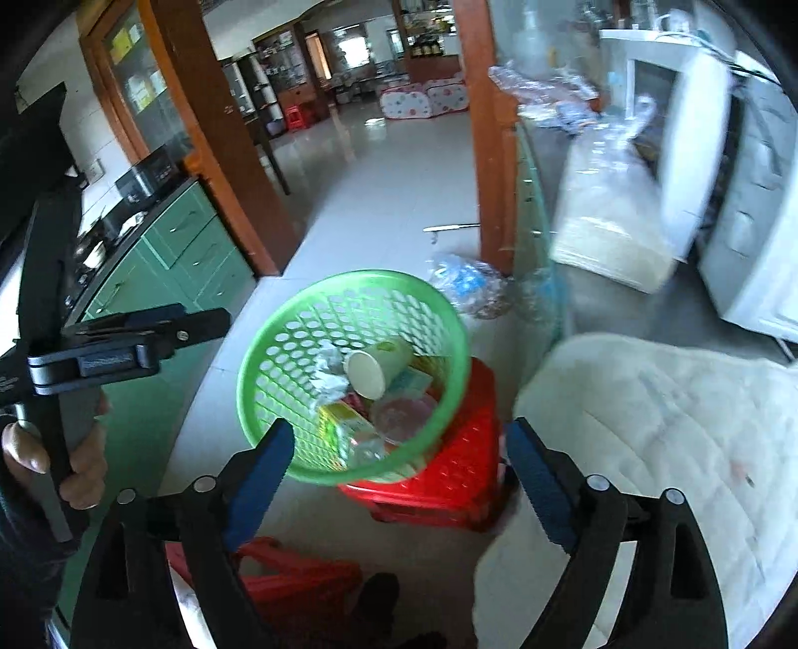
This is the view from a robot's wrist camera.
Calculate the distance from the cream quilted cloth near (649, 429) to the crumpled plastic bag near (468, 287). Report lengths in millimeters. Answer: 1043mm
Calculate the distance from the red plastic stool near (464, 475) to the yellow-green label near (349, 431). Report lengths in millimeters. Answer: 227mm
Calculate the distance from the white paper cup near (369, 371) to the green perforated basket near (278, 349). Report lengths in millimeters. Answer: 127mm
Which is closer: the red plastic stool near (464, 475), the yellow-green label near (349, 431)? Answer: The yellow-green label
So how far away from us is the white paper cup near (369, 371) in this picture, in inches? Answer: 15.9in
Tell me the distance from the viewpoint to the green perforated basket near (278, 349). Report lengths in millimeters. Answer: 393mm
